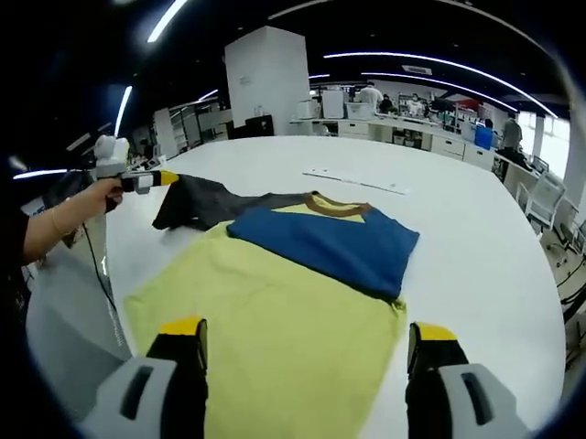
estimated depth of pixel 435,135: 61.2 in
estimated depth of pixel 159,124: 158.6 in
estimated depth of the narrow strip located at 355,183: 18.5 in
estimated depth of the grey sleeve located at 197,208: 14.8 in
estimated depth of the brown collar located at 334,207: 14.7 in
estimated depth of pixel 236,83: 92.6 in
